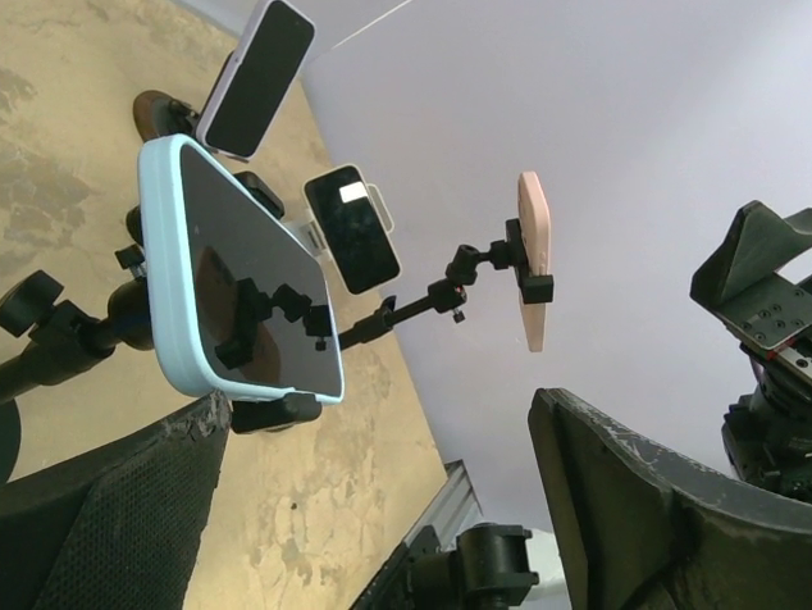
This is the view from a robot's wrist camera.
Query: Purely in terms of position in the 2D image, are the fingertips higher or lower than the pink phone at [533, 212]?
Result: lower
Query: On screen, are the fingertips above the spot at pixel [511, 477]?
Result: yes
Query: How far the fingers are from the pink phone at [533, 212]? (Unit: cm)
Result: 29.1 cm
